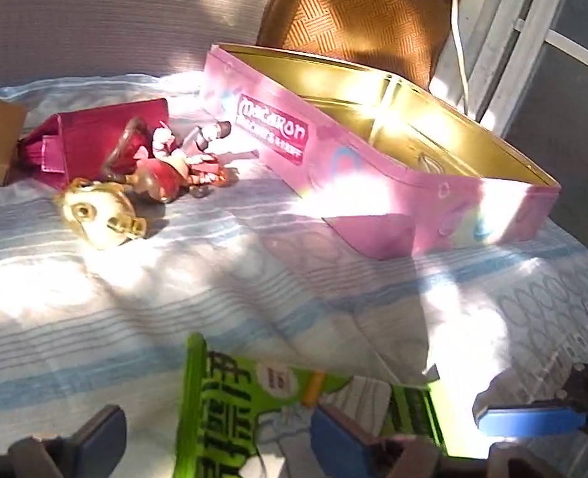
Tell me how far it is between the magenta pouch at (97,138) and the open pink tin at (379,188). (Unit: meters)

0.189 m

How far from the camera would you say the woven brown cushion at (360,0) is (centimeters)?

55.0 cm

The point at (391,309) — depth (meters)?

0.281 m

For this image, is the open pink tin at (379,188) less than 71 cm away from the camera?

Yes

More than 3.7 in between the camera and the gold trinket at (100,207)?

Yes

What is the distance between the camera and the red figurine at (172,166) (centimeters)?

30.6 cm

